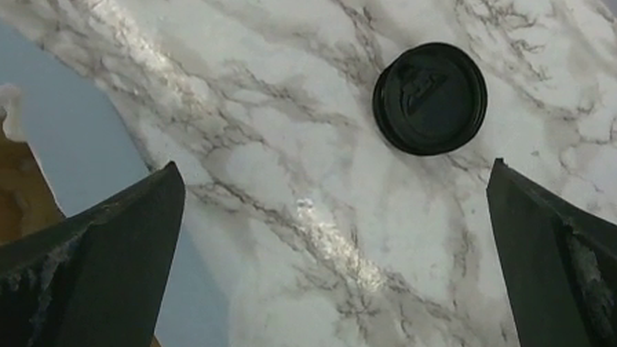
Input: The black lid sideways from the fingers: how far, in inches? Tell me briefly.
Output: Just about 2.8 inches to the right.
Input: Approach-axis distance from fingertips to the black lid, please. [inches] Tell me briefly.
Output: 8.8 inches from the fingertips.
